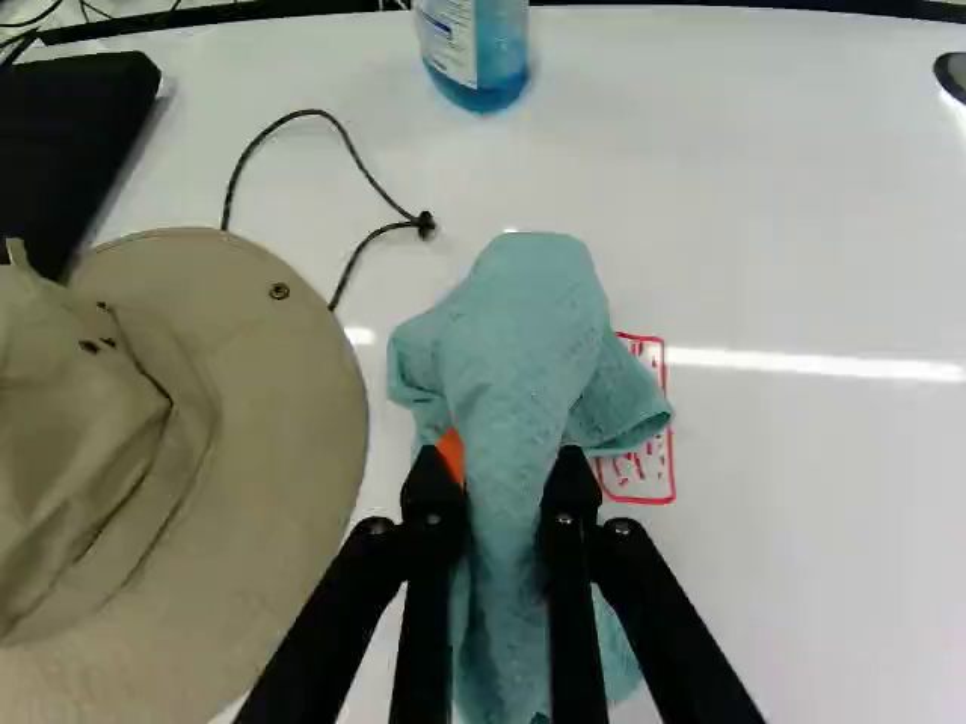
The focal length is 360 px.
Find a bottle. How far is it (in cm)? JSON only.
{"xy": [480, 62], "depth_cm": 26.3}
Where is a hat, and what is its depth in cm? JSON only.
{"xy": [279, 409], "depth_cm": 21.3}
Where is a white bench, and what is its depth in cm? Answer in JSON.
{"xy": [800, 227], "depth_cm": 24.8}
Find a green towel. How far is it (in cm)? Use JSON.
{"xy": [521, 347], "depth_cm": 12.4}
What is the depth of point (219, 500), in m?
0.19
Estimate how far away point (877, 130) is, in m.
0.28
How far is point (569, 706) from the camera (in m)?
0.08
